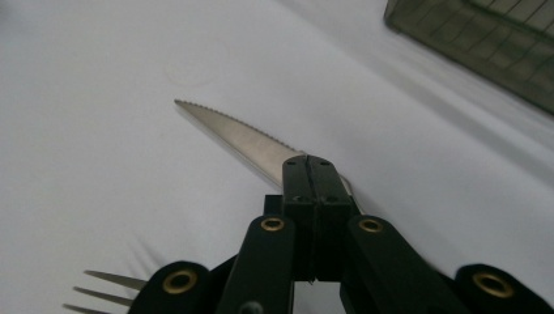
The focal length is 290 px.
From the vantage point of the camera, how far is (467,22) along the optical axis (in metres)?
0.13

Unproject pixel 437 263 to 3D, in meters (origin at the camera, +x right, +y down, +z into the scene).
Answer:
(0.058, 0.039, 0.103)

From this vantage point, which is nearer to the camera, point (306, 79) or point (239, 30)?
point (306, 79)

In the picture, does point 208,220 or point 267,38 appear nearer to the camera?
point 208,220

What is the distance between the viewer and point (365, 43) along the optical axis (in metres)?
0.15

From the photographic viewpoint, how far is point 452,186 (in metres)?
0.11

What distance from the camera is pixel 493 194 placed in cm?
11.0

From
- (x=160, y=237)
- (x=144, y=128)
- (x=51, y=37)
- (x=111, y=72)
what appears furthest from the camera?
(x=51, y=37)

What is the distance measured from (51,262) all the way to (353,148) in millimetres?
140

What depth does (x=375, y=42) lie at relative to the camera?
0.15 metres

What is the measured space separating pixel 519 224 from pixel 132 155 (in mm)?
167

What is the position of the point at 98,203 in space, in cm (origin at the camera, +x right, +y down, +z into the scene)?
(-8.2, 2.2, 13.0)

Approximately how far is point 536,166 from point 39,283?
208 millimetres

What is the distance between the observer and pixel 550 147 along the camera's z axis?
116mm

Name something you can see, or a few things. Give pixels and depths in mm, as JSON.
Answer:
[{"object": "knife", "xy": [235, 134], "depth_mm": 135}]

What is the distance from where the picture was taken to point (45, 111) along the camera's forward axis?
16.0 centimetres

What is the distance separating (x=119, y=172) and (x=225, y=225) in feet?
0.20

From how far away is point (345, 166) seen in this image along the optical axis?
0.12 m
